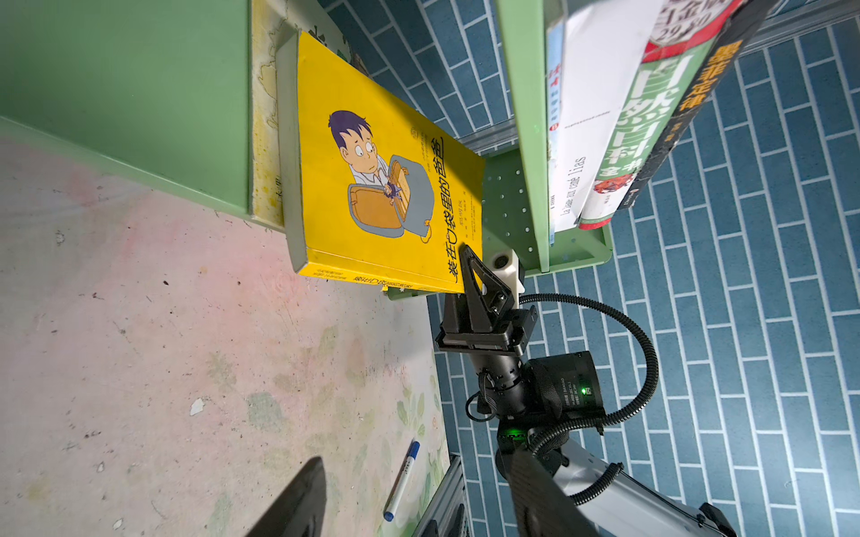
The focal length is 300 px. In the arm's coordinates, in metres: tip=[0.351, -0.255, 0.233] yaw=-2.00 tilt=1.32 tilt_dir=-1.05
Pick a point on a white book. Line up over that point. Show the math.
White book: at (607, 30)
Spot straight below the gripper: (61, 461)
Error right in the image: about -0.029 m (measured parallel to the ground, though from here the point appears right of the landing spot)
Error up in the image: about 0.111 m
Image right, in the arm's axes = (cos(yaw), sin(yaw)) = (cos(-2.00), sin(-2.00)) = (-0.416, -0.909)
Image up, in the arm's axes = (-sin(yaw), cos(yaw)) = (0.909, -0.416)
Move = error right * image right + error up * image up = -0.029 * (-0.416, -0.909) + 0.111 * (0.909, -0.416) = (0.113, -0.020) m
Target = tip + move = (0.351, -0.255) + (0.113, -0.020) = (0.464, -0.275) m
Distance to move = sqrt(0.113^2 + (-0.020)^2) = 0.115 m
Already lined up (within 0.02 m)? 0.115 >= 0.02, so no
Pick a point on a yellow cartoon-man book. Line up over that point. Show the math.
Yellow cartoon-man book: at (380, 180)
Spot straight below the gripper: (61, 461)
Error right in the image: about 0.044 m
Error up in the image: about 0.170 m
Image right, in the arm's axes = (cos(yaw), sin(yaw)) = (cos(-2.00), sin(-2.00)) = (-0.416, -0.909)
Image up, in the arm's axes = (-sin(yaw), cos(yaw)) = (0.909, -0.416)
Move = error right * image right + error up * image up = 0.044 * (-0.416, -0.909) + 0.170 * (0.909, -0.416) = (0.136, -0.111) m
Target = tip + move = (0.351, -0.255) + (0.136, -0.111) = (0.487, -0.366) m
Distance to move = sqrt(0.136^2 + (-0.111)^2) = 0.176 m
Already lined up (within 0.02 m)? 0.176 >= 0.02, so no
